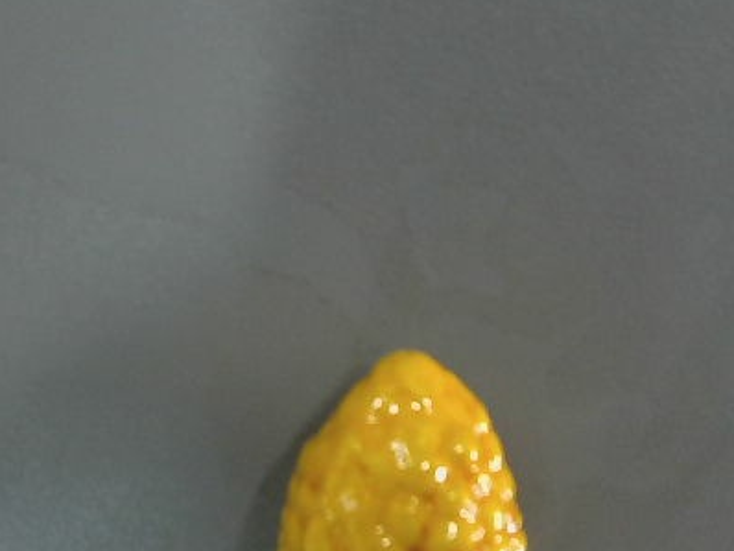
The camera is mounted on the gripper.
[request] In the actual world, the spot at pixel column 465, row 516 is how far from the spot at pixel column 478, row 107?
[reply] 2.4 inches
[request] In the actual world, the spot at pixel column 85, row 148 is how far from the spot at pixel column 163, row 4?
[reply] 1.0 inches
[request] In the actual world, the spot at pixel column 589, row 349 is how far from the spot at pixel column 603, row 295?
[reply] 0.4 inches
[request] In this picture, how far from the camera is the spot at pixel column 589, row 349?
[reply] 5.6 inches
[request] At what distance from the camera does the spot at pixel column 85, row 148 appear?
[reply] 5.1 inches
